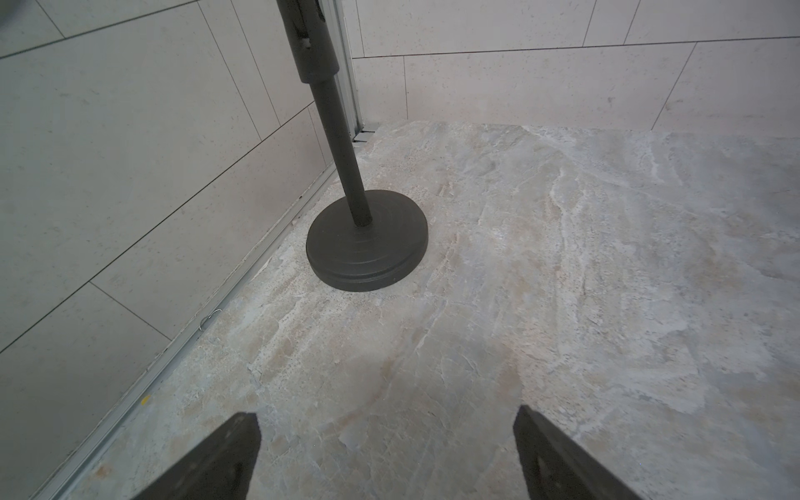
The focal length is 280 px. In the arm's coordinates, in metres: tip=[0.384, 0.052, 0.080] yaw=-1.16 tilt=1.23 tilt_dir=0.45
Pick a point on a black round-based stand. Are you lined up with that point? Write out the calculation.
Black round-based stand: at (368, 242)
Where the gripper would land, going straight down: (406, 465)
Gap right in the picture ≈ -0.023 m
Gap up in the picture ≈ 0.142 m
Picture right, in the arm's axes = (cos(yaw), sin(yaw)) = (cos(-1.16), sin(-1.16)) = (0.399, -0.917)
Picture up, in the arm's axes = (-sin(yaw), cos(yaw)) = (0.917, 0.399)
Move = gap right × picture right + gap up × picture up = -0.023 × (0.399, -0.917) + 0.142 × (0.917, 0.399) = (0.121, 0.078) m
Goal = tip + move = (0.384, 0.052) + (0.121, 0.078) = (0.505, 0.130) m
Distance to move = √(0.121² + 0.078²) = 0.144 m
Lined up (within 0.02 m)? 0.144 ≥ 0.02, so no
